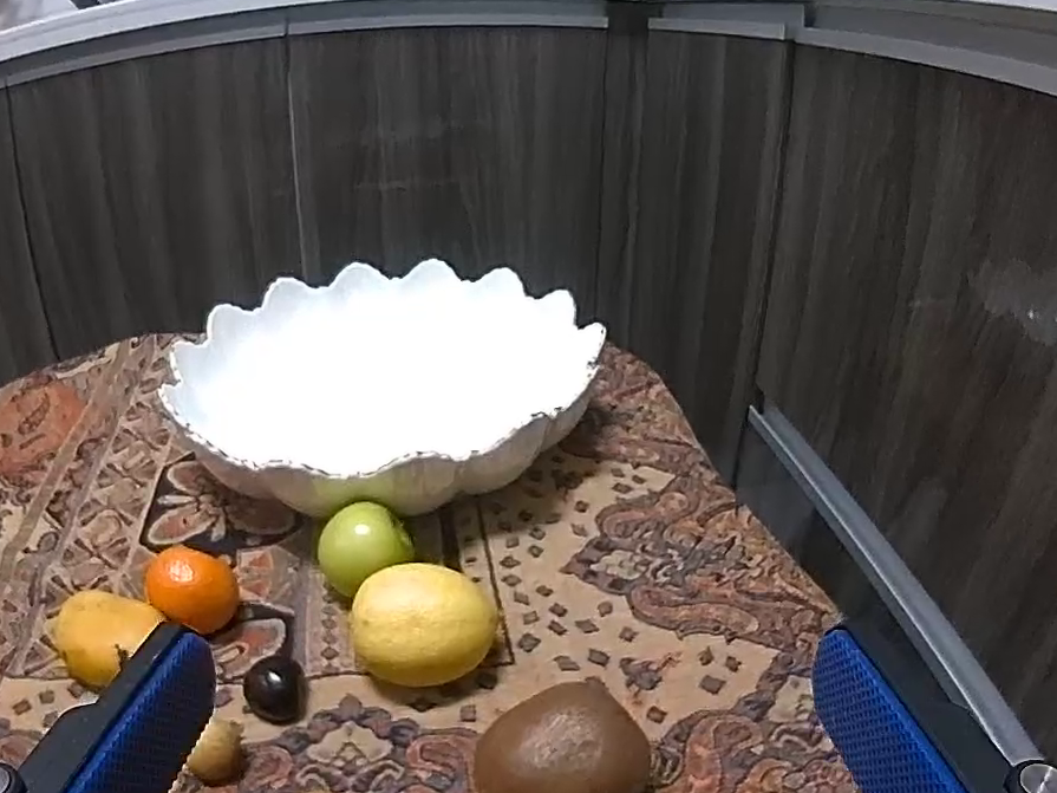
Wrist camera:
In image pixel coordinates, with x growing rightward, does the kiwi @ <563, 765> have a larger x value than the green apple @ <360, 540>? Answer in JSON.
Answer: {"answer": "yes"}
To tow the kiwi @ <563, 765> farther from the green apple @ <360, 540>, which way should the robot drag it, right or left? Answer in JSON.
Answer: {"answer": "right"}
